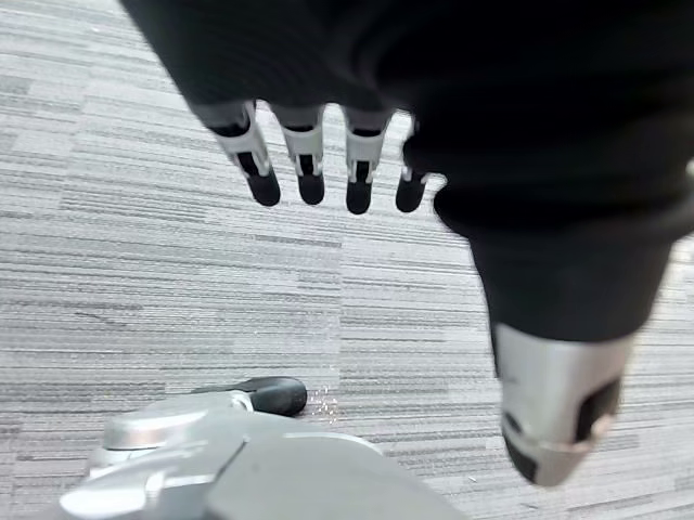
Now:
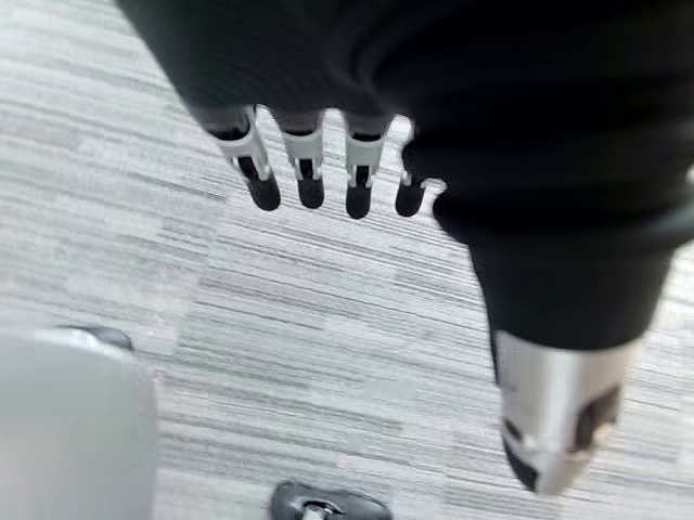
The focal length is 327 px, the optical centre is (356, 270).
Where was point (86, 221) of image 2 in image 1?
[233, 287]
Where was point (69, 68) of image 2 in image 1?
[171, 143]
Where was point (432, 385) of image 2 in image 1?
hidden
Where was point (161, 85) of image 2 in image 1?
hidden
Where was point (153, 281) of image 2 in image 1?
[305, 328]
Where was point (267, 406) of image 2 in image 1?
[419, 415]
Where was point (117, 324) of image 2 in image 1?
[288, 372]
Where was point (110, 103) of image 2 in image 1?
[220, 172]
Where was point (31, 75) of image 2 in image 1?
[134, 154]
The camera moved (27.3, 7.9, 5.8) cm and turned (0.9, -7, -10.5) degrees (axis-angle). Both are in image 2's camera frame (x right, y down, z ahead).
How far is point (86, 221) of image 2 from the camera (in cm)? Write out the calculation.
Match in image 1: (233, 287)
Lens distortion: small
Corrected for the turn = (233, 287) rotated by (-0.9, 7, 10.5) degrees = (275, 273)
Parallax in x = 275 - 86 = 189 px
Pixels from centre = 275 - 356 = -81 px
Depth = (focal length · move right - pixels from centre · move ahead) / parallax = (327 · 27.3 - (-81) · 5.8) / 189 = (8927.1 - (-469.8)) / 189 = 9396.9 / 189 = 49.7 cm
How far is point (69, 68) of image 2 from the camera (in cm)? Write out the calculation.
Match in image 1: (171, 143)
Lens distortion: small
Corrected for the turn = (171, 143) rotated by (-0.9, 7, 10.5) degrees = (245, 129)
Parallax in x = 245 - 69 = 176 px
Pixels from centre = 245 - 356 = -111 px
Depth = (focal length · move right - pixels from centre · move ahead) / parallax = (327 · 27.3 - (-111) · 5.8) / 176 = (8927.1 - (-643.8)) / 176 = 9570.9 / 176 = 54.4 cm
